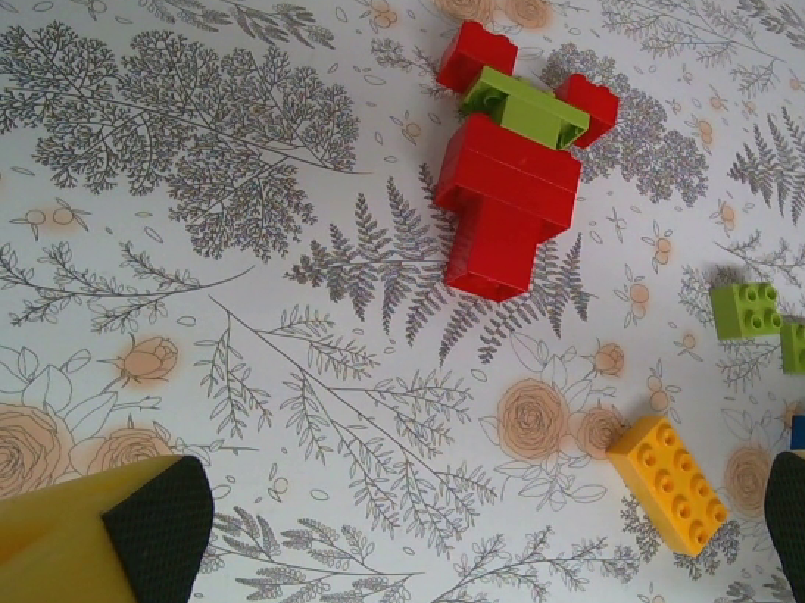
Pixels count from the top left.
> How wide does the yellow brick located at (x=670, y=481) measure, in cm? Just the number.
3.6
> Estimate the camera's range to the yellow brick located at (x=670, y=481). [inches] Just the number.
11.3
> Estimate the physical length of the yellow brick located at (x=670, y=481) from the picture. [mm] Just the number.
67
